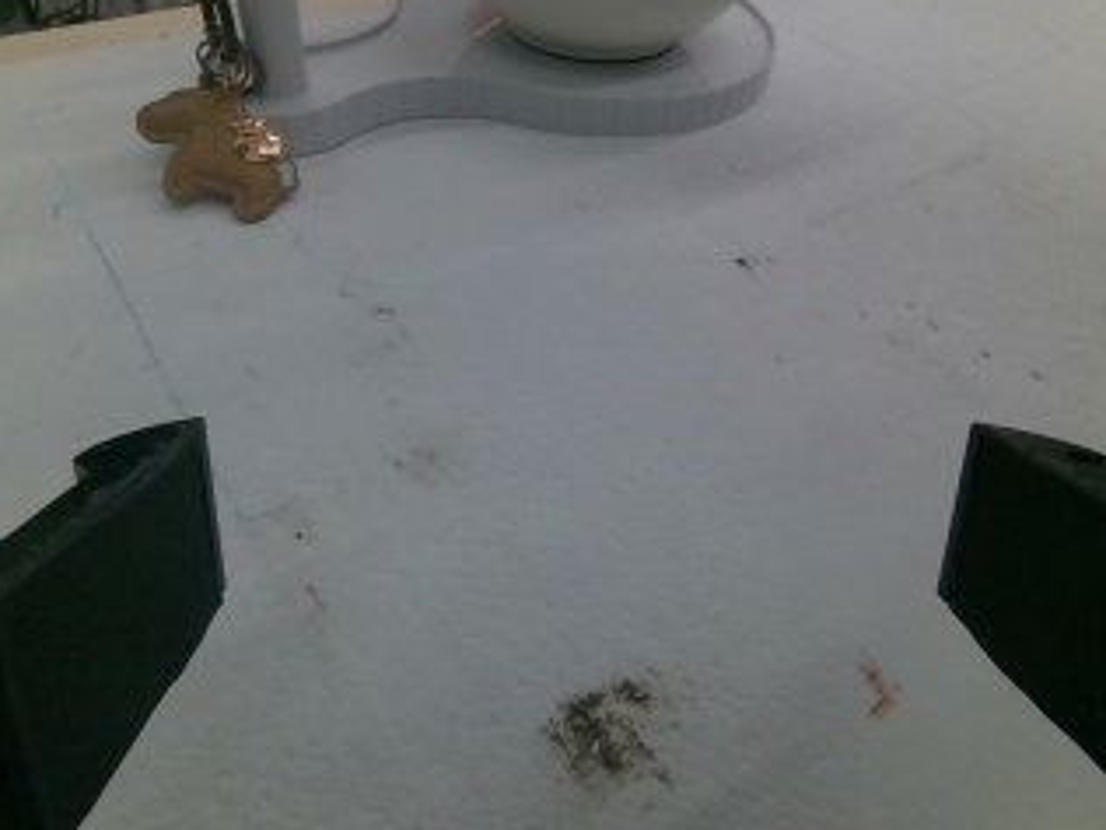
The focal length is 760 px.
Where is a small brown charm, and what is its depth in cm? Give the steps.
Location: (229, 162)
Endpoints: (161, 183), (267, 130)
Size in pixels = √((267 - 161)² + (183 - 130)²) = 119 px
Physical size ≈ 3.9 cm
Distance from the camera = focal length · physical size / size in pixels = 760 · 3.9 / 119 = 24.9 cm
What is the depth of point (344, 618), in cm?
15.4
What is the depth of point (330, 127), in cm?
26.9
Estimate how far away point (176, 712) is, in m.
0.139
